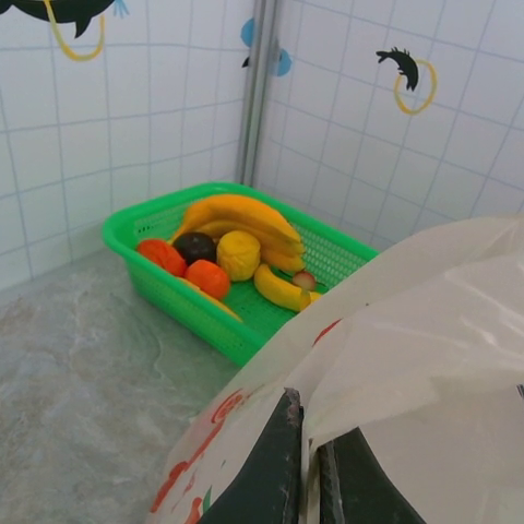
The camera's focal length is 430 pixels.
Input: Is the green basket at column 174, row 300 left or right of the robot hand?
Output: left
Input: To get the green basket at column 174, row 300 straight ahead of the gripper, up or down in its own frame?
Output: down
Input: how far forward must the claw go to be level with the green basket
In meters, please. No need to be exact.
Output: approx. 0.36 m
